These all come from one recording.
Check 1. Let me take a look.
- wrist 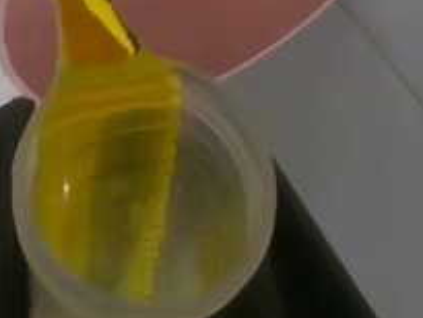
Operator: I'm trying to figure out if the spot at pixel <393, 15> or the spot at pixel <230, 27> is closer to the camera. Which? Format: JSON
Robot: {"value": "spot at pixel <230, 27>"}
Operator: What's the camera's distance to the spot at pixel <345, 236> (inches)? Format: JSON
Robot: {"value_in": 17.7}
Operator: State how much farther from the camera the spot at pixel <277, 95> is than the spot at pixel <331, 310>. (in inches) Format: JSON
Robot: {"value_in": 15.1}
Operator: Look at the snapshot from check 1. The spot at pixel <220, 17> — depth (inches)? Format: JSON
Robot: {"value_in": 11.1}
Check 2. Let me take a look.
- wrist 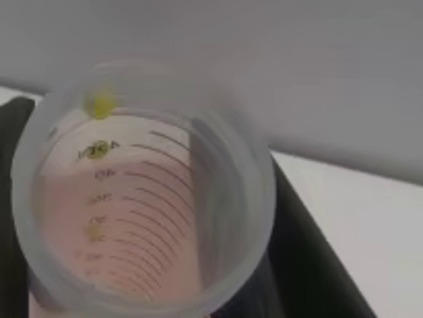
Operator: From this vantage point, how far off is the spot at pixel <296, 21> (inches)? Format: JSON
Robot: {"value_in": 12.1}
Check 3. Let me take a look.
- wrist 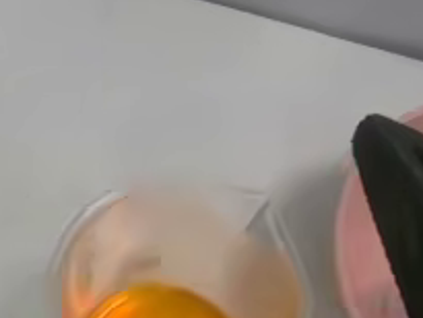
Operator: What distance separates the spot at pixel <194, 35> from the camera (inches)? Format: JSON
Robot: {"value_in": 15.6}
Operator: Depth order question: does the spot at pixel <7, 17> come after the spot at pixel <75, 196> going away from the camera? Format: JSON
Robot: {"value": true}
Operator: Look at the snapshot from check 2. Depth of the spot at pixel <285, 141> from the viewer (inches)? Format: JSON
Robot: {"value_in": 15.1}
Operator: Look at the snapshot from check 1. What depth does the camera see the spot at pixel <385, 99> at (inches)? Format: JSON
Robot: {"value_in": 17.1}
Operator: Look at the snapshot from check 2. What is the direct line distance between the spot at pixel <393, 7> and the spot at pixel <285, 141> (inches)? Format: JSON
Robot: {"value_in": 4.2}
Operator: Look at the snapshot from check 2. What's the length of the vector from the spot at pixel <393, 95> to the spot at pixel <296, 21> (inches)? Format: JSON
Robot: {"value_in": 2.5}
